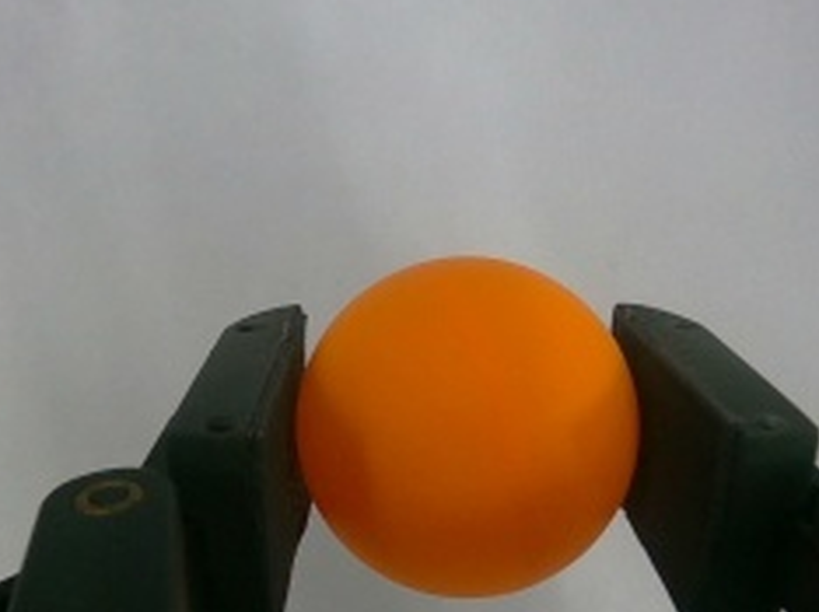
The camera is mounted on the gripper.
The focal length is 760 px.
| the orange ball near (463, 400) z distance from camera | 0.089 metres. |
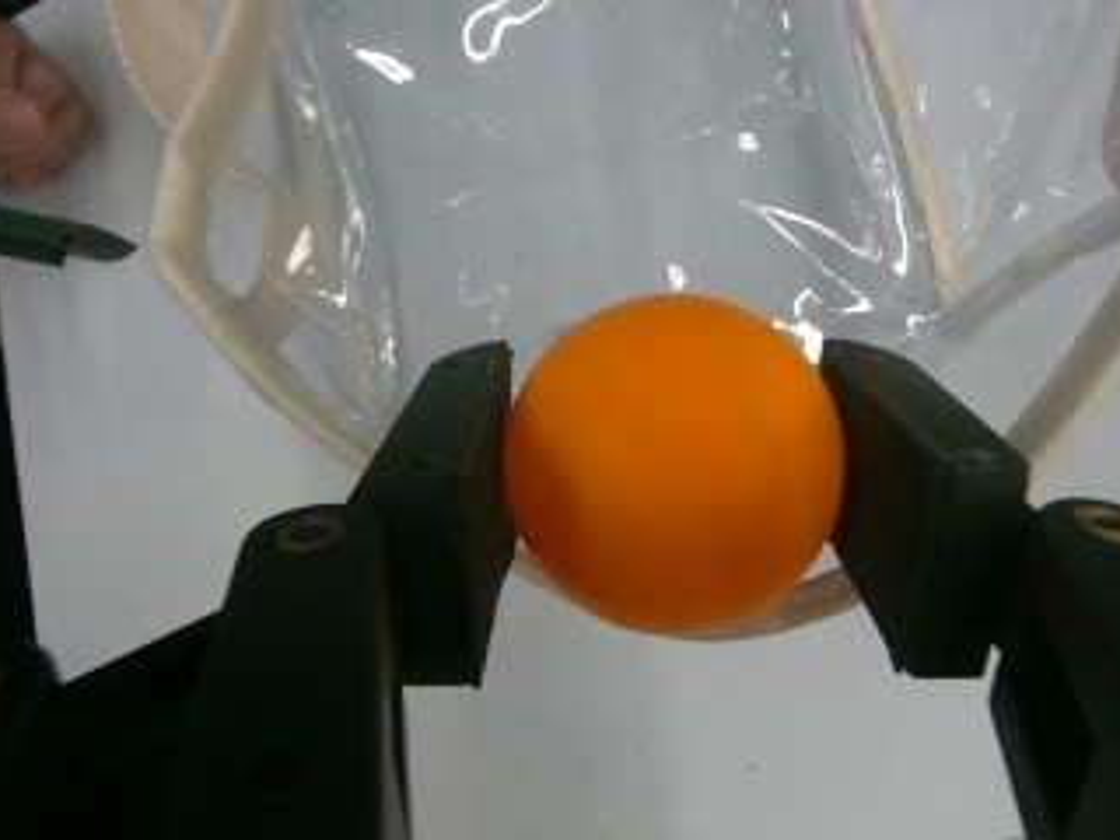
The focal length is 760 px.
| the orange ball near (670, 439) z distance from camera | 0.088 metres. |
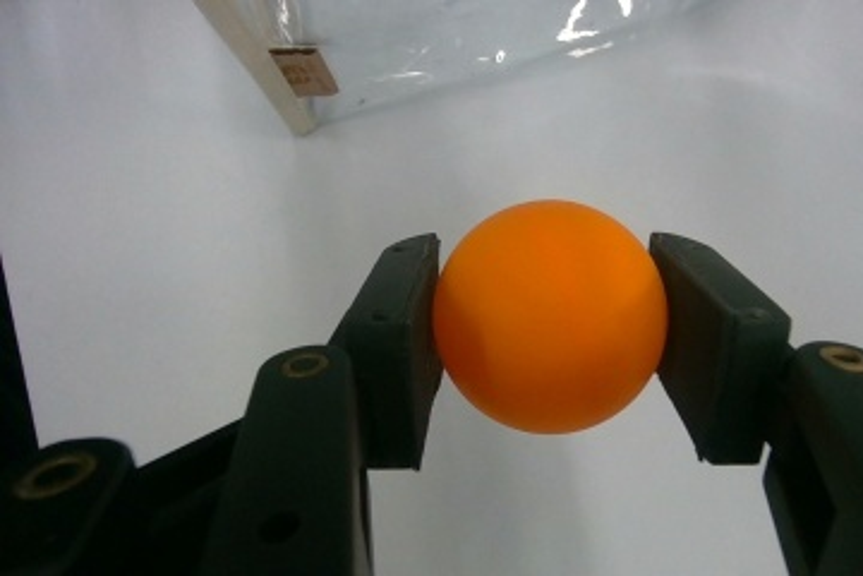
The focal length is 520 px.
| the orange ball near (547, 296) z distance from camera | 0.088 metres. |
